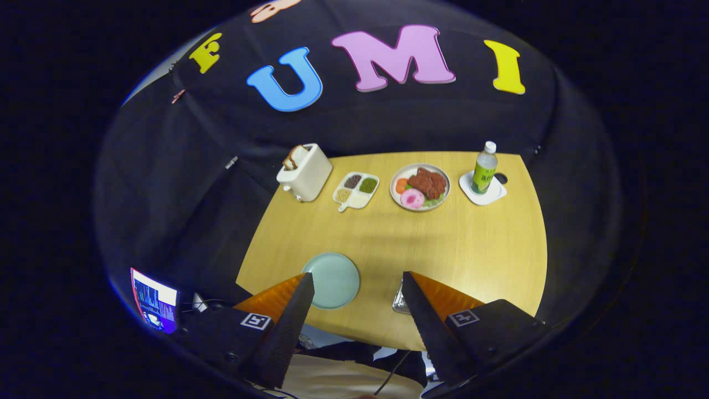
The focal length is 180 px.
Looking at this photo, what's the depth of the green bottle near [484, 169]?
I'd say 39.0 cm.

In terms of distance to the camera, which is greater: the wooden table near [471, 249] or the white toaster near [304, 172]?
The white toaster is the farther one.

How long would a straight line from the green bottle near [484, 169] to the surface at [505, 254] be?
The distance is about 27.1 cm.

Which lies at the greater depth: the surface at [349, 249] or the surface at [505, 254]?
The farther one is the surface at [349, 249].

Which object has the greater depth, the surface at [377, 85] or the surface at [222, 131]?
That would be the surface at [222, 131].

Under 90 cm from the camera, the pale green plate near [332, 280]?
yes

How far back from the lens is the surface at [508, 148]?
I'd estimate 59.1 cm.

